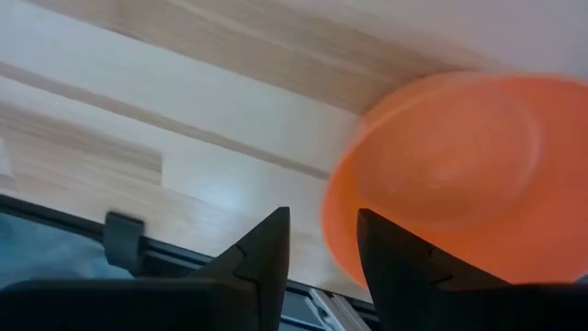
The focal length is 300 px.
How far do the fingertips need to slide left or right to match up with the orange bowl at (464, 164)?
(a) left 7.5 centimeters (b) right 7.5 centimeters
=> b
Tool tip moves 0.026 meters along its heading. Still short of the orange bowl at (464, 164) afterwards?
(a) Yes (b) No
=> a
